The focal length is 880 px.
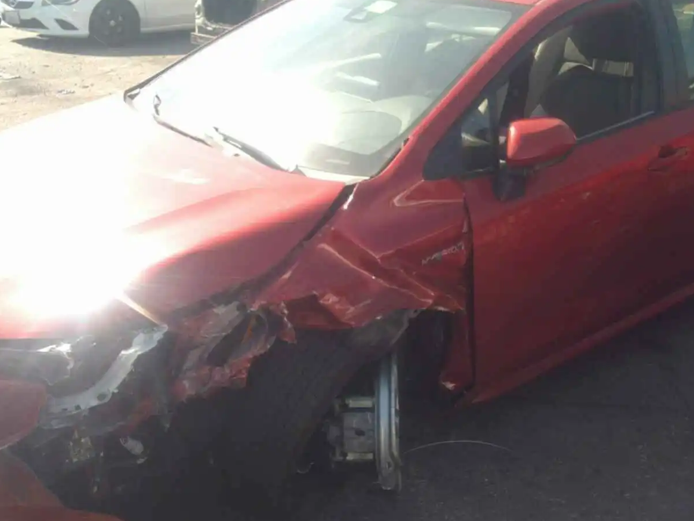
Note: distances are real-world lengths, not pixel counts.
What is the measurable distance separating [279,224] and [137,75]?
8193 millimetres

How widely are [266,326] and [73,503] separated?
68 cm

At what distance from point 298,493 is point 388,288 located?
0.73 meters

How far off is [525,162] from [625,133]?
75cm

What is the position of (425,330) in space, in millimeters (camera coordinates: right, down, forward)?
(263, 233, 2951)

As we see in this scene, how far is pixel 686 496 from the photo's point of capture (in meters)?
3.01

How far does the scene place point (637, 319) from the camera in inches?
142

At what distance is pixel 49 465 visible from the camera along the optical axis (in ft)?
7.48

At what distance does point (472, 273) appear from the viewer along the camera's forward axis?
282 cm

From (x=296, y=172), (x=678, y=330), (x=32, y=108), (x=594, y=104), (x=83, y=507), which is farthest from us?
(x=32, y=108)

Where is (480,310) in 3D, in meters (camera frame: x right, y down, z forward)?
(0.44, 0.17, 2.89)

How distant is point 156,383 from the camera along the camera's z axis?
2357mm

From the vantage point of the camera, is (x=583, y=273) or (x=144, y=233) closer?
(x=144, y=233)

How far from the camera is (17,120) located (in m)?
7.88

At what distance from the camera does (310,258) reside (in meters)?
2.49

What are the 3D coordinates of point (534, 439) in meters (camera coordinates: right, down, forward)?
(0.70, 0.67, 3.30)

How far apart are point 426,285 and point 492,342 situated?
42 cm

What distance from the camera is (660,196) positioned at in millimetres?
3404

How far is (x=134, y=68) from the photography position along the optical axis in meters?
10.6

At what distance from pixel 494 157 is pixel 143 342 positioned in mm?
1310

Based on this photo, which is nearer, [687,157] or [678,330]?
[687,157]

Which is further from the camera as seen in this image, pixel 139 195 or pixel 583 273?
pixel 583 273

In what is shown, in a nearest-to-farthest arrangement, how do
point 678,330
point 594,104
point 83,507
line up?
point 83,507 → point 594,104 → point 678,330
